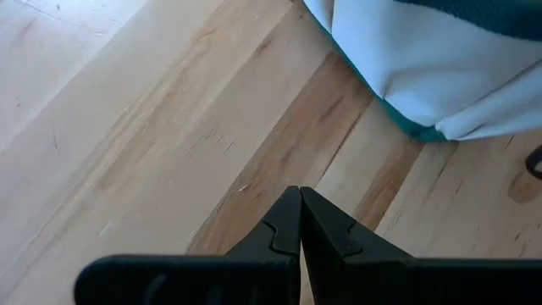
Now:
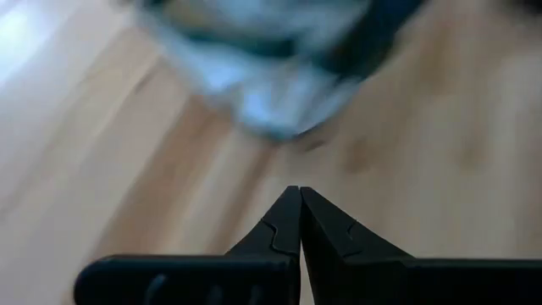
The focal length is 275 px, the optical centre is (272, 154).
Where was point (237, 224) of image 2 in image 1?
hidden
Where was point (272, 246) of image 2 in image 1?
on the gripper
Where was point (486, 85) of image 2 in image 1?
out of view
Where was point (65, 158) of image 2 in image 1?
[168, 125]
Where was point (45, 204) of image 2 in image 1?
[144, 175]
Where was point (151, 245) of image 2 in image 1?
hidden
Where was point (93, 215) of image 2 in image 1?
[192, 198]
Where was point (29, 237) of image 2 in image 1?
[126, 209]
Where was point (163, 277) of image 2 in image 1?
on the gripper
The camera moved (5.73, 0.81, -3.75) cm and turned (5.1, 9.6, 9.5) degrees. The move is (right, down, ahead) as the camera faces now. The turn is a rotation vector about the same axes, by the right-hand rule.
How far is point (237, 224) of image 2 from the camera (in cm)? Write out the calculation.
Match in image 1: hidden, so can't triangulate
Depth by eye ≈ 20.5 cm
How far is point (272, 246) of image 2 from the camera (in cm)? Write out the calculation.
Match in image 1: it moves with the camera, so can't triangulate
Depth by eye ≈ 6.2 cm
